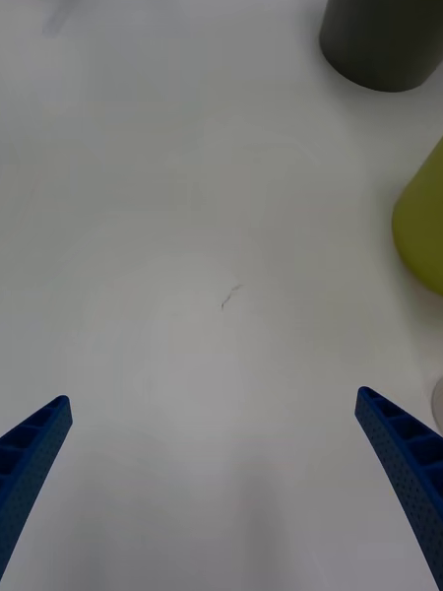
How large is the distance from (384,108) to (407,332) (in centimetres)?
28.5

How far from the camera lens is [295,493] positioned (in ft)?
0.99

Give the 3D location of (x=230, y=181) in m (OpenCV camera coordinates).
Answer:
(0.010, -0.117, 0.399)

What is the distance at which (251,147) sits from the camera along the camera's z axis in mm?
421

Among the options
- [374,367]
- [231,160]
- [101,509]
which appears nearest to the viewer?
[101,509]

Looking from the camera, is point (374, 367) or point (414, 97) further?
point (414, 97)

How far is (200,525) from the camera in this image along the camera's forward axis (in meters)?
0.28

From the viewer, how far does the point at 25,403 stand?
281 mm

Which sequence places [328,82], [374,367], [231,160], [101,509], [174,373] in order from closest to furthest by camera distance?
[101,509]
[174,373]
[374,367]
[231,160]
[328,82]

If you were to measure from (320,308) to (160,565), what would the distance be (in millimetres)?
242

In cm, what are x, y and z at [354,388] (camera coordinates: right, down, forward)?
(11.7, 8.2, 34.3)

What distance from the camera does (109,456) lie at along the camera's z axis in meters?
0.28

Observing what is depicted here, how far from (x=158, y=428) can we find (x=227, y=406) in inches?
2.31

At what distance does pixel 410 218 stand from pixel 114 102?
32.3cm

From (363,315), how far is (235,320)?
0.12 metres

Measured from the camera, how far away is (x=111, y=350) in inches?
12.22

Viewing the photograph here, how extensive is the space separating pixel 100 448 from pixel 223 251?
0.651 feet

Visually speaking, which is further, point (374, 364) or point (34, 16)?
point (34, 16)

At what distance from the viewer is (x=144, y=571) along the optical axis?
0.26 meters

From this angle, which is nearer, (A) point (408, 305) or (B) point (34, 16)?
(A) point (408, 305)

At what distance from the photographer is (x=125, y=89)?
41.3 cm

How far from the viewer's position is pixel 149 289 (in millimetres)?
336

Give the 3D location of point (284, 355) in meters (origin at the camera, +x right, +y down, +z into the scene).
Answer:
(0.056, 0.052, 0.343)
